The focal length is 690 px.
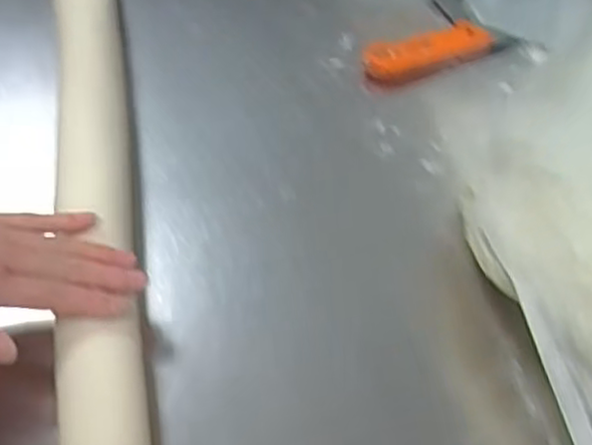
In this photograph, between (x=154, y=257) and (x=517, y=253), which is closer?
(x=517, y=253)

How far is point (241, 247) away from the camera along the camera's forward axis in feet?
1.67

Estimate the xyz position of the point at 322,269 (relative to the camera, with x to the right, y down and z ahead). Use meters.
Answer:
(0.019, 0.034, 0.495)

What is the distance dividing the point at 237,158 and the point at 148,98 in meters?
0.12

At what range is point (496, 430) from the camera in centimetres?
44.3

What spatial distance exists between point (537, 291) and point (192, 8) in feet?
1.42

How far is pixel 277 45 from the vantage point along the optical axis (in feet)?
2.08

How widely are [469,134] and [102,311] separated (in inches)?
12.81

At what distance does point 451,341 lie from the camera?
0.47 meters

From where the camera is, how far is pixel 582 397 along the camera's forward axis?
38.1 cm

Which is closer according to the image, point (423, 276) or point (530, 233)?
point (530, 233)

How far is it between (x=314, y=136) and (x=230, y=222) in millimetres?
107

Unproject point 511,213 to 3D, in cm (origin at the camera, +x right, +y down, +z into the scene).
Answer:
(13.6, -0.6, 43.3)

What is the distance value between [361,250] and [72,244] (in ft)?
0.66

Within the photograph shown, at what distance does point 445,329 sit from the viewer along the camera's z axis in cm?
47.3

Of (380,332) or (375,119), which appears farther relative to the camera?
(375,119)

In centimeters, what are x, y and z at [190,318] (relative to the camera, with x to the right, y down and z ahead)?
(-7.3, 6.7, 47.9)

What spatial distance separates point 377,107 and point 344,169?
77 mm

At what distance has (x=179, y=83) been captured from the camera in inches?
24.45

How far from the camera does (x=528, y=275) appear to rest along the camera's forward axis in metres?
0.41

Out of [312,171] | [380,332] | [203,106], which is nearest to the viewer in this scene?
[380,332]

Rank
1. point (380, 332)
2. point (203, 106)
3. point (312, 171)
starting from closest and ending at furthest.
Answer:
point (380, 332) < point (312, 171) < point (203, 106)

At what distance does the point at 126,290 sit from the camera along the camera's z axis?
43.0 centimetres
